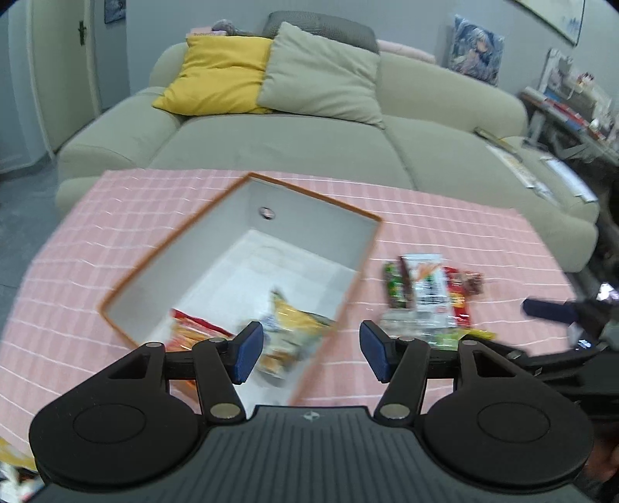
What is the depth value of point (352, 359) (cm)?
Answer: Close to 34.8 cm.
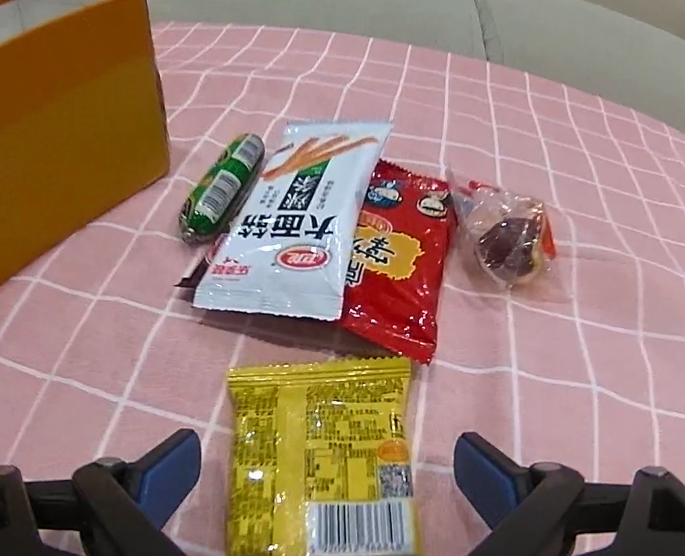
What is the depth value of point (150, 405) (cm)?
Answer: Close to 17.7 cm.
